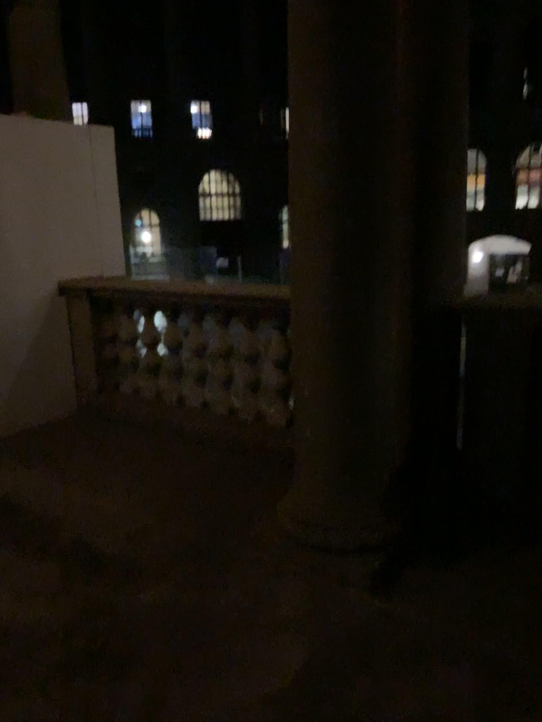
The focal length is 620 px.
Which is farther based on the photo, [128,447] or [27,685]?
[128,447]

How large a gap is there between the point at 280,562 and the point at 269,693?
0.69 m

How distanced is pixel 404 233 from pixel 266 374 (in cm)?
127

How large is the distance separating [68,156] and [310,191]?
2.77 metres

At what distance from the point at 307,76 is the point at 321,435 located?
1312mm

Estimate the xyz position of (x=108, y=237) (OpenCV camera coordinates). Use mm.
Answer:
(-1228, -938, 4660)

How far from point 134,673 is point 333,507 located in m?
0.93

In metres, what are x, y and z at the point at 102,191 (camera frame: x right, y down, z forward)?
(-1.25, -1.27, 4.58)

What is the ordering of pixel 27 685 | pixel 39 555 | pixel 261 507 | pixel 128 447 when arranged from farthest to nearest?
pixel 128 447
pixel 261 507
pixel 39 555
pixel 27 685

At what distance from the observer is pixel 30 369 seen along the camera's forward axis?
14.2 feet

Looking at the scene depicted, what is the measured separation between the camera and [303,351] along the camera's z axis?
2.37 metres

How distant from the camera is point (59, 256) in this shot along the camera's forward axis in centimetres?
440

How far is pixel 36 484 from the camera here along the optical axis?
3.39 metres

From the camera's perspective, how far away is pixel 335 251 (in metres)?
2.23

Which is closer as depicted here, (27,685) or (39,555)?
(27,685)

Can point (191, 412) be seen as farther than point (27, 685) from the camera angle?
Yes

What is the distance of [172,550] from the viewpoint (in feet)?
8.70

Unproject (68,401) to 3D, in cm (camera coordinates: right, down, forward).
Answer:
(-151, 30, 459)

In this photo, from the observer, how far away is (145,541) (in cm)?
273

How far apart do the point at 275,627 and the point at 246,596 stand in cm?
22

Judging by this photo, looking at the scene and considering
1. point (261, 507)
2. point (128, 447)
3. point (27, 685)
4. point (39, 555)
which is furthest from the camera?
point (128, 447)

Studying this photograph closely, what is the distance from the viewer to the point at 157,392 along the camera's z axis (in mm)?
4226

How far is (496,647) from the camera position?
78.5 inches
